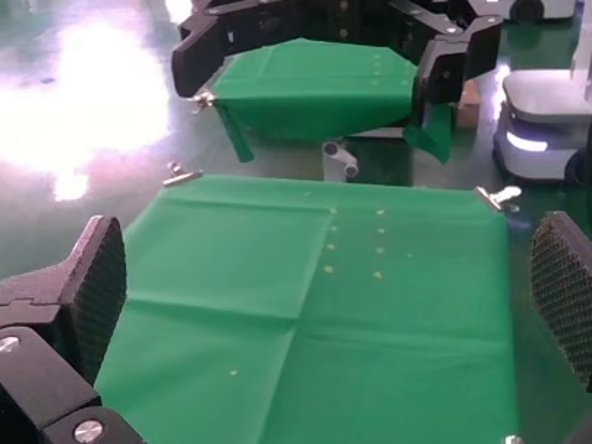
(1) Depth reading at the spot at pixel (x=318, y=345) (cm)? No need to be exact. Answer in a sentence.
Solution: It's 75 cm away.
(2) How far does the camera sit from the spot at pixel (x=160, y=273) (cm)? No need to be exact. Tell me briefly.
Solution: 86 cm or so.
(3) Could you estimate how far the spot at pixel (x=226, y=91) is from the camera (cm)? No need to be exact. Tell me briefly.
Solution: Approximately 138 cm.
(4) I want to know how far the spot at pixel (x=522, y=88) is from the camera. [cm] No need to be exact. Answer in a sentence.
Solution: The camera is 190 cm from the spot at pixel (x=522, y=88).
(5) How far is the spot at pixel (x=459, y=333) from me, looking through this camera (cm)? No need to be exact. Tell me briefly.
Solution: Somewhere near 76 cm.
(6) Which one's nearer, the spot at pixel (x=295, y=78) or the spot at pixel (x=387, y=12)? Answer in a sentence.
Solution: The nearer one is the spot at pixel (x=387, y=12).
